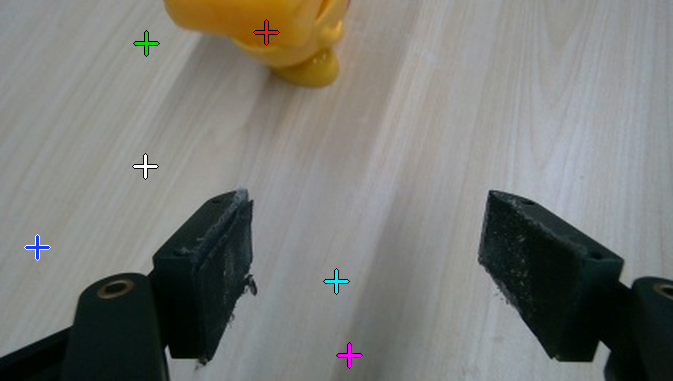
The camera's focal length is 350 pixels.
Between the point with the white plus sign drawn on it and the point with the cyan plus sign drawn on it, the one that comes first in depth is the point with the cyan plus sign drawn on it.
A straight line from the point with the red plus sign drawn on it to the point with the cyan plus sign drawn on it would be 121 mm long.
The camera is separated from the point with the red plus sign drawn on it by 148 mm.
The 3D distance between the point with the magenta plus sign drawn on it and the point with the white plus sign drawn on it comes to 163 mm.
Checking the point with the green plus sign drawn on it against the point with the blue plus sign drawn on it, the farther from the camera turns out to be the point with the green plus sign drawn on it.
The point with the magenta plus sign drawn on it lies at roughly 162 mm from the camera.
